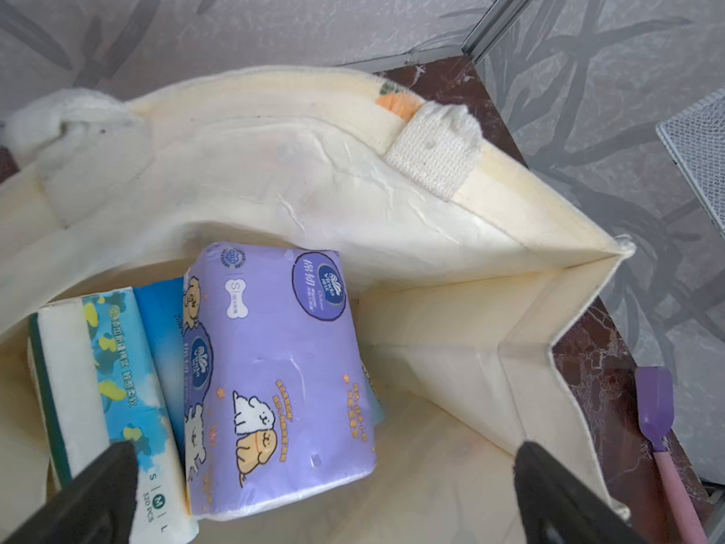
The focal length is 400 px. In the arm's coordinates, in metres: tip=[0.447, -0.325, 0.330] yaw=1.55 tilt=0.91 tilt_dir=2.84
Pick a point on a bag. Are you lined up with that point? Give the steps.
Bag: pixel (291, 158)
Going straight down, the gripper lands at: (253, 440)
Error right in the picture ≈ 0.005 m
Error up in the picture ≈ 0.129 m
Picture right, in the arm's axes = (cos(yaw), sin(yaw)) = (cos(1.55), sin(1.55)) = (0.021, 1.000)
Picture up, in the arm's axes = (-sin(yaw), cos(yaw)) = (-1.000, 0.021)
Move = error right × picture right + error up × picture up = 0.005 × (0.021, 1.000) + 0.129 × (-1.000, 0.021) = (-0.129, 0.008) m
New position = tip + move = (0.447, -0.325) + (-0.129, 0.008) = (0.318, -0.317) m
Length of the move = √((-0.129)² + 0.008²) = 0.129 m
Lined up (within 0.02 m)? 0.129 ≥ 0.02, so no
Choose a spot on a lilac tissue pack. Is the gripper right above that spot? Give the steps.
Lilac tissue pack: pixel (280, 440)
Going straight down, the gripper lands at: (253, 440)
Error right in the picture ≈ 0.014 m
Error up in the picture ≈ -0.001 m
Picture right, in the arm's axes = (cos(yaw), sin(yaw)) = (cos(1.55), sin(1.55)) = (0.021, 1.000)
Picture up, in the arm's axes = (-sin(yaw), cos(yaw)) = (-1.000, 0.021)
Move = error right × picture right + error up × picture up = 0.014 × (0.021, 1.000) + (-0.001) × (-1.000, 0.021) = (0.001, 0.014) m
New position = tip + move = (0.447, -0.325) + (0.001, 0.014) = (0.448, -0.311) m
Length of the move = √(0.001² + 0.014²) = 0.014 m
Lined up (within 0.02 m)? 0.014 < 0.02, so yes
